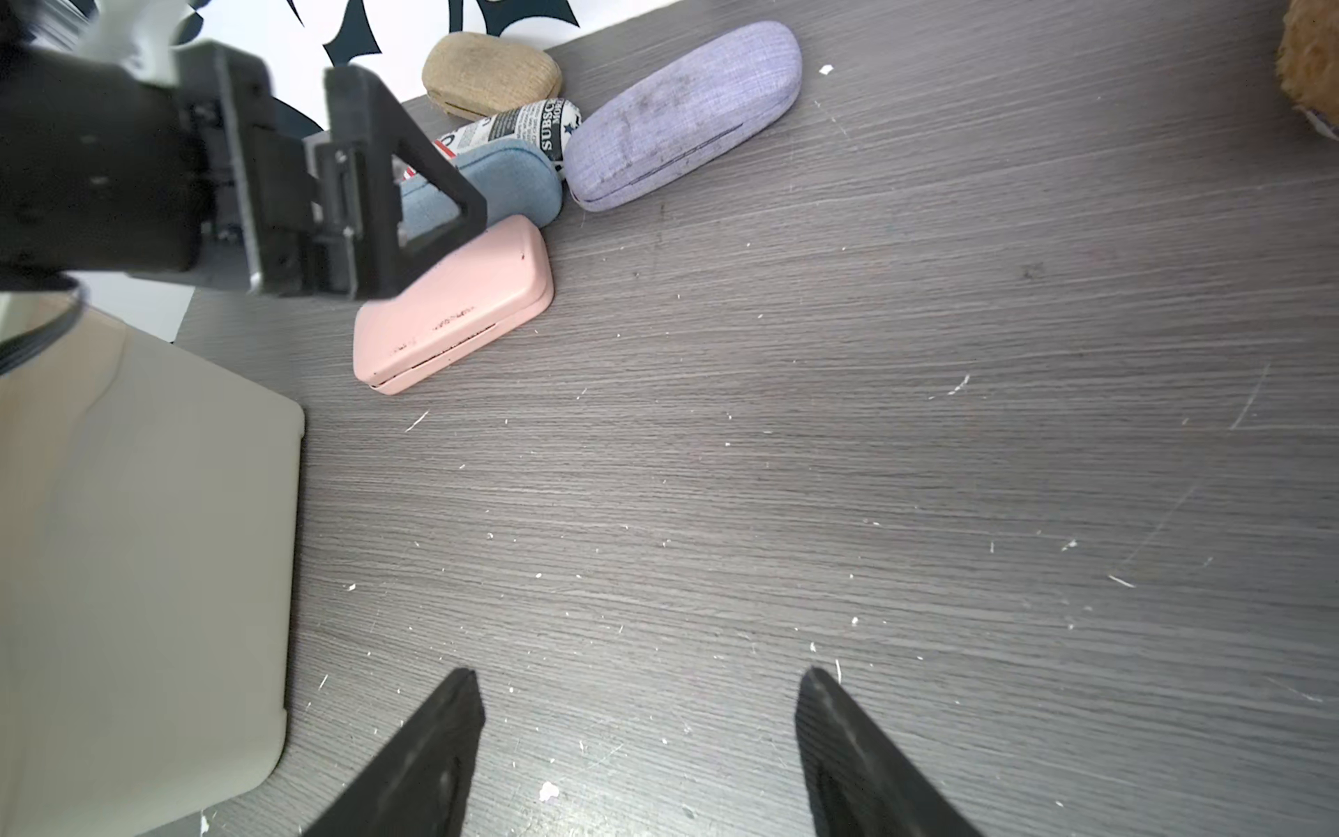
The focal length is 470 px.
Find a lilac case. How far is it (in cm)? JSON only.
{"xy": [708, 100], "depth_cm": 27.9}
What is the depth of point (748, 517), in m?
0.237
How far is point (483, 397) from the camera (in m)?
0.332
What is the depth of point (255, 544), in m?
0.332
